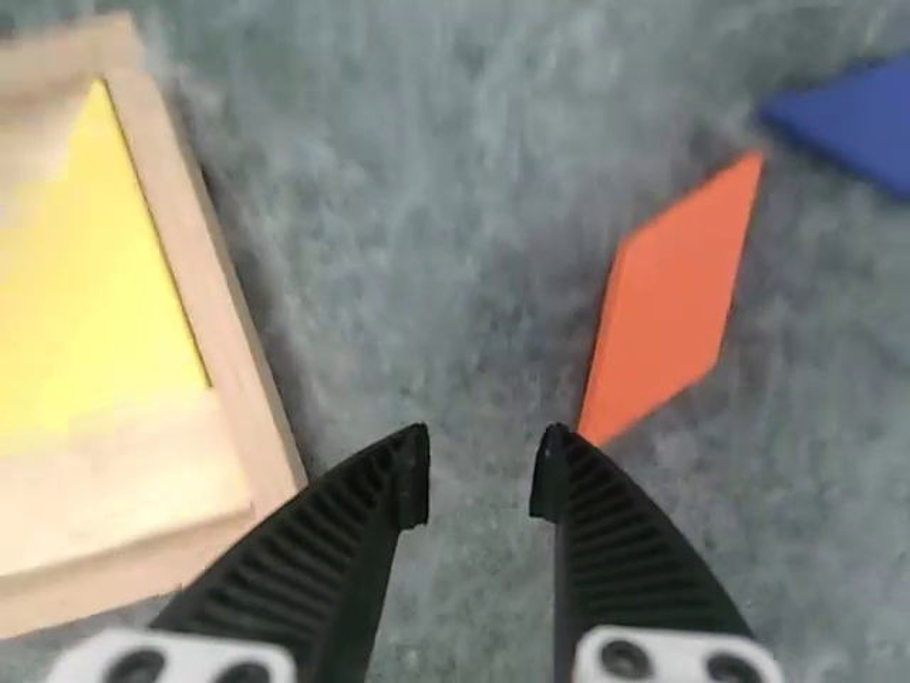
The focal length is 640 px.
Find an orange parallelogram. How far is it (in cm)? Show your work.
Position in the image: (668, 298)
Endpoints: (609, 282), (727, 310)
Size in pixels = sqrt((727 - 609)^2 + (310 - 282)^2) = 121 px
Real size ≈ 2.6 cm
Depth = focal length * real size / size in pixels = 640 * 2.6 / 121 = 13.8 cm
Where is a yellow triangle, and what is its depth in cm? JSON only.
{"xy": [95, 337], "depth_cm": 14.3}
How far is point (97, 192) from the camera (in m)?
0.137
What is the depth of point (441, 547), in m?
0.153
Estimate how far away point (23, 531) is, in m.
0.150
